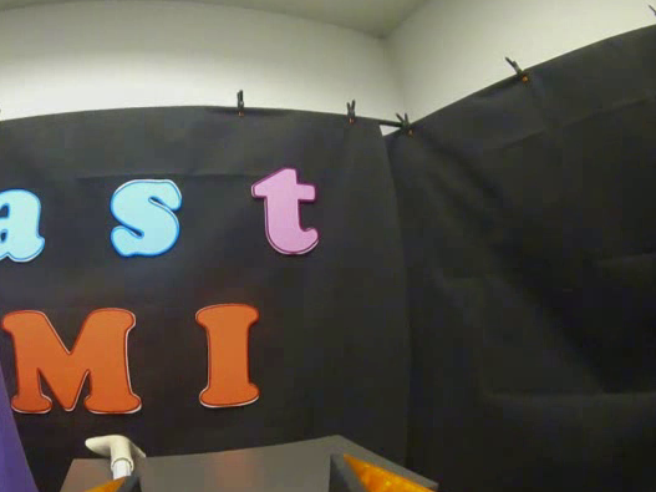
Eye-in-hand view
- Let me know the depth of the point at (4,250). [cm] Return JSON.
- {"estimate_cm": 89.4}
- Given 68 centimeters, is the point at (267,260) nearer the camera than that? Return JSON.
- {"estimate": false}
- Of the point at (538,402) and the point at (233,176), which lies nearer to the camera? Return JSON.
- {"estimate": "point at (538,402)"}
